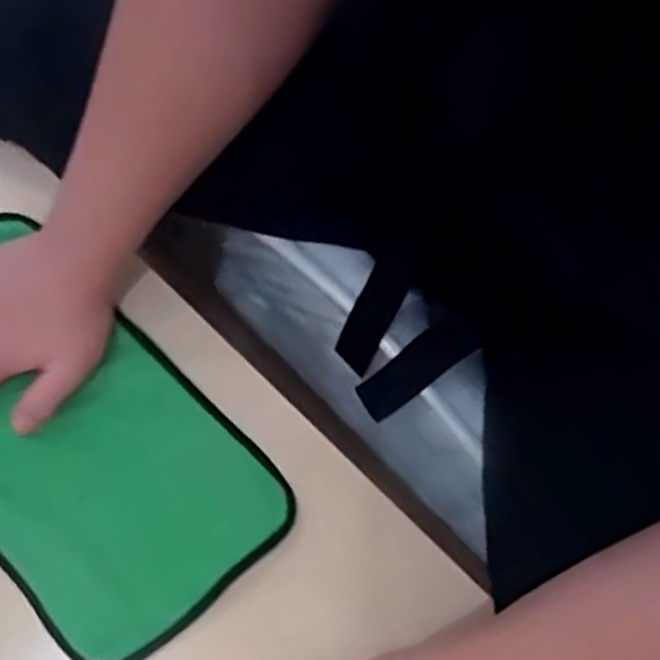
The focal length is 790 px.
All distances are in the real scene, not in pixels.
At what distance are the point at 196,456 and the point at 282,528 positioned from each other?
75 mm

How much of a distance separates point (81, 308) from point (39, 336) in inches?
1.34

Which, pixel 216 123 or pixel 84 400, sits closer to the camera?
pixel 216 123

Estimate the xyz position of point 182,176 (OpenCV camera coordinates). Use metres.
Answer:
(-0.088, -0.091, 0.468)

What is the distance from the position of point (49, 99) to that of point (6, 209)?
18.9 centimetres

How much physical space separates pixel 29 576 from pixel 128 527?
2.82 inches

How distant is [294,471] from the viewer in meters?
0.670

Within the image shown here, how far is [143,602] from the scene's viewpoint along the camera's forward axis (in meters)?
0.488

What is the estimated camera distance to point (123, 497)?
0.507 metres

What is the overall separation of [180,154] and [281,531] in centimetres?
24.6

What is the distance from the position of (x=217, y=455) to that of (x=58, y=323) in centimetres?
13.7

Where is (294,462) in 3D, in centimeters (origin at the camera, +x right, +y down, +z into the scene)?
(-3.1, 11.5, 67.4)

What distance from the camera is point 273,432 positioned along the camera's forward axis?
26.70 inches

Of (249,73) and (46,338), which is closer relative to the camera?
(249,73)

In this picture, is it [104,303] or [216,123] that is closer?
[216,123]

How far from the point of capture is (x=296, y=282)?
0.620 meters

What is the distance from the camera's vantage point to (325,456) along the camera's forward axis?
677mm

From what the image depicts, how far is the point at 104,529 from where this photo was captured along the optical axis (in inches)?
19.73

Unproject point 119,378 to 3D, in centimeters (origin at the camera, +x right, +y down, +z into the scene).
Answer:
(-14.3, 3.3, 52.1)

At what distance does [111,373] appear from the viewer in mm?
521

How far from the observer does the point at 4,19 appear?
61.1cm
